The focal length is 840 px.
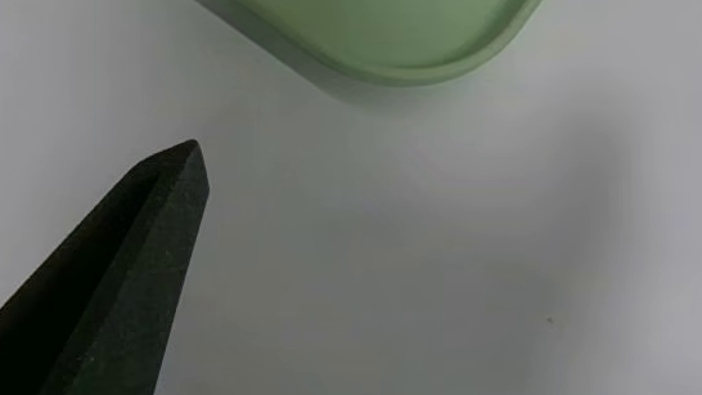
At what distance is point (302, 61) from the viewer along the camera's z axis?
20.9 cm

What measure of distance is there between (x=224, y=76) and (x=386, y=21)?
0.04 meters

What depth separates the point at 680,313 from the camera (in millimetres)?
201

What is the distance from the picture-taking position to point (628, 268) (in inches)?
8.00

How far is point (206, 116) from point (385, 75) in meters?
0.04

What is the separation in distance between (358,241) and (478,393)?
46mm

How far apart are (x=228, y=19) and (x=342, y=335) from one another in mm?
82

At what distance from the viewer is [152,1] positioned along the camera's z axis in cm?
21.0

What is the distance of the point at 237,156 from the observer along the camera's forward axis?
203 millimetres

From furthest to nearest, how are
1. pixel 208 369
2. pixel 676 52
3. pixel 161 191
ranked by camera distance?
pixel 676 52, pixel 208 369, pixel 161 191

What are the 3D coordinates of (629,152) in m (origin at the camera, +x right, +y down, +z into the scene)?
(0.072, -0.012, 0.210)

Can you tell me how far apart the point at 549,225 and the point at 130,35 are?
112mm

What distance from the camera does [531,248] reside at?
0.665 feet

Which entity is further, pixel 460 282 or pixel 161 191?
pixel 460 282

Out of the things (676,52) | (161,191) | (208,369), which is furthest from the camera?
(676,52)

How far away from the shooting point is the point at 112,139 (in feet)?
0.66

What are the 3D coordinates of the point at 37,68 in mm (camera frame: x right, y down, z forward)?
(-72, -30, 205)

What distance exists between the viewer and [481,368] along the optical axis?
0.20 meters

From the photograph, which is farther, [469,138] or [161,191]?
[469,138]

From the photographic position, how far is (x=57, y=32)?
0.21 metres

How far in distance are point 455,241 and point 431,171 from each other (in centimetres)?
1.8

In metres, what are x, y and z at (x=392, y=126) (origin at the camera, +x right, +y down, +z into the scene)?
(0.011, -0.017, 0.207)
